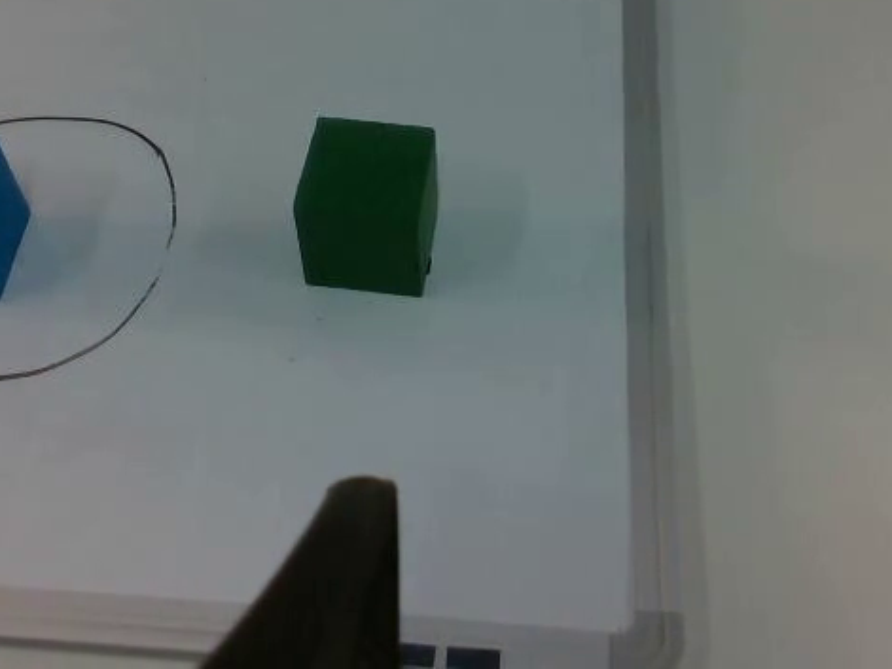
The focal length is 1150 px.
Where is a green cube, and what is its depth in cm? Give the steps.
Pixel: (366, 190)
Opposite edges: (357, 288), (374, 124)
Span in the image = √((374 − 357)² + (288 − 124)²) = 165 px
Physical span ≈ 6.7 cm
Distance = focal length × physical span / span in the image = 1150 × 6.7 / 165 = 46.7 cm
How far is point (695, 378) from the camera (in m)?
0.446
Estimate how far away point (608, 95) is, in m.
0.544
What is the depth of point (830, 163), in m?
0.515
